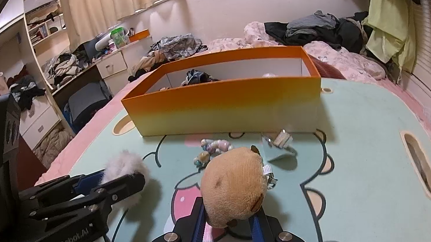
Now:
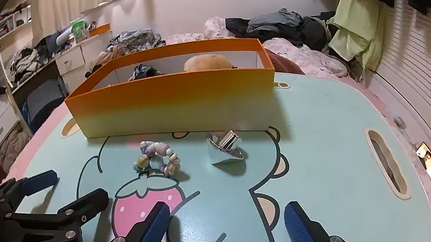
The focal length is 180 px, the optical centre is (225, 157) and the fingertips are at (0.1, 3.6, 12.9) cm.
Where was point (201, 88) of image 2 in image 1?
[256, 93]
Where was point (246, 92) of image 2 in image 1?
[296, 98]
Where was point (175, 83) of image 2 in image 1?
[229, 88]
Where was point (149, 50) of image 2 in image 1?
[199, 56]
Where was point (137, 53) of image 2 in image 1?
[187, 59]
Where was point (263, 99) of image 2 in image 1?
[311, 104]
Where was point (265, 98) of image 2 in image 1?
[313, 103]
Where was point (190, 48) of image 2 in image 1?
[239, 55]
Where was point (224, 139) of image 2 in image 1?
[278, 139]
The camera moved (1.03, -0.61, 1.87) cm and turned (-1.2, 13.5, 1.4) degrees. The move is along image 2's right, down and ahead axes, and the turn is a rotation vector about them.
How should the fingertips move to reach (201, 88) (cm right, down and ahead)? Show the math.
Match in image 1: (256, 93)
Lens distortion: too large to triangulate
Estimated depth ≈ 14.0 cm
Right of the camera ≈ -2.0 cm
Down from the camera ≈ -5.7 cm
From the fingertips = (right, down, depth) − fingertips = (-2.0, -5.7, 14.0) − (0.1, 3.6, 12.9) = (-2.1, -9.3, 1.1) cm
Between the fingers? no
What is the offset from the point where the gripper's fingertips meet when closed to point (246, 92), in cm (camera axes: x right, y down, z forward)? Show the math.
Match in image 1: (296, 98)
Lens distortion: too large to triangulate
Estimated depth ≈ 14.3 cm
Right of the camera ≈ 1.7 cm
Down from the camera ≈ -5.5 cm
From the fingertips = (right, down, depth) − fingertips = (1.7, -5.5, 14.3) − (0.1, 3.6, 12.9) = (1.6, -9.1, 1.4) cm
Between the fingers? no
